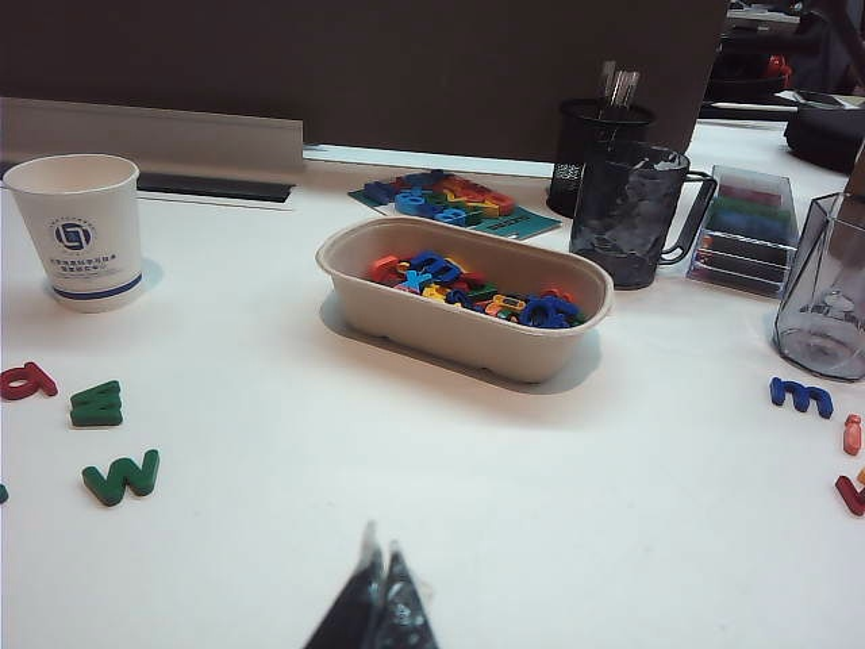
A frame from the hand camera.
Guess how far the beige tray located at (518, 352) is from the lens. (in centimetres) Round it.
It's roughly 35cm from the lens.

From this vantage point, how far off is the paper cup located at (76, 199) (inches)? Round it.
Approximately 14in.

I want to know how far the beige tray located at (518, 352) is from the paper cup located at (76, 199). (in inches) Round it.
Estimated: 11in.

